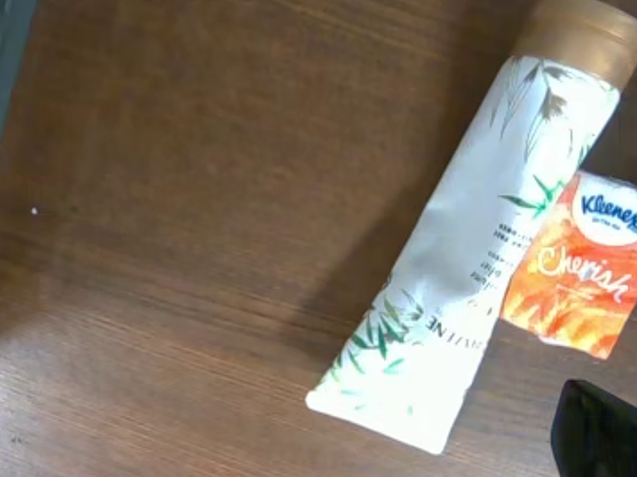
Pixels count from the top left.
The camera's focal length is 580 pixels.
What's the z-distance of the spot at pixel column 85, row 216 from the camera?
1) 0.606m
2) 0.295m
2)
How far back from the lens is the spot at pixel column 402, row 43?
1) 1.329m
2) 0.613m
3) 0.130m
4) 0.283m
4)
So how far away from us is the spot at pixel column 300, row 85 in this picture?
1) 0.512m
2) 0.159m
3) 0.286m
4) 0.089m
3)
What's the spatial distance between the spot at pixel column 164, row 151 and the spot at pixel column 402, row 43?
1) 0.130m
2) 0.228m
1)
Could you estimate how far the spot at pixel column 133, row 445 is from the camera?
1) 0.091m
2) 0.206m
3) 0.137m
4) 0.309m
4)
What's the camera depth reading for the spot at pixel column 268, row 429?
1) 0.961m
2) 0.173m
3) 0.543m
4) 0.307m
4)
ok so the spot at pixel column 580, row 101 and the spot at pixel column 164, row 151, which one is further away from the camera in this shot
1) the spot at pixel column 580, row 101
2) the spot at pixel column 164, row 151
2)
